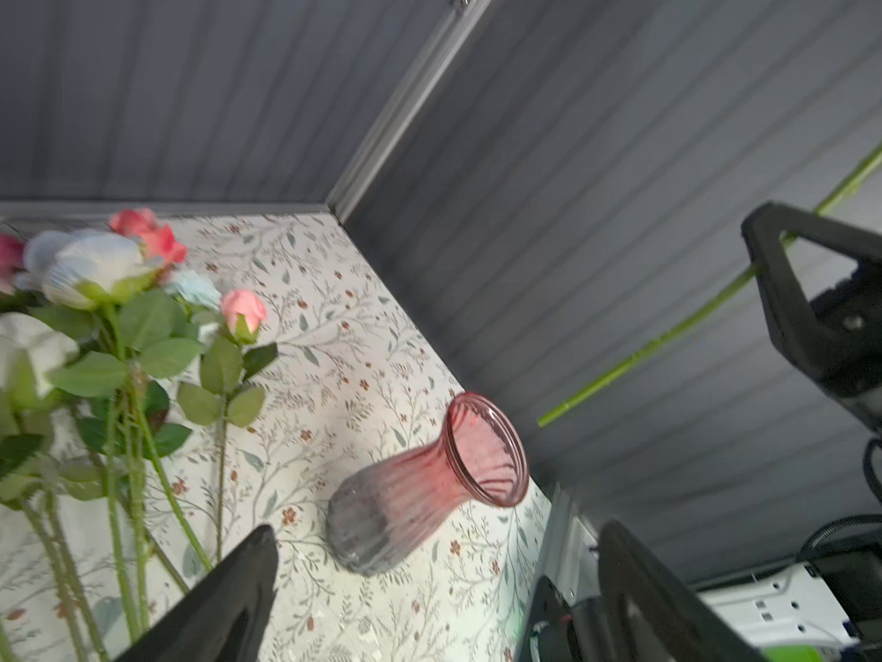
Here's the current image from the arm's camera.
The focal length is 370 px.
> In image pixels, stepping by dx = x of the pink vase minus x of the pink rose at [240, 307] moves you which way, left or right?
Right
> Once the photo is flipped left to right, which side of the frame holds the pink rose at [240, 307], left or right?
Right
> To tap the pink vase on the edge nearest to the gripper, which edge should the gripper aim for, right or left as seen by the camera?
Right
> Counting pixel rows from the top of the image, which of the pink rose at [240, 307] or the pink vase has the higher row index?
The pink vase
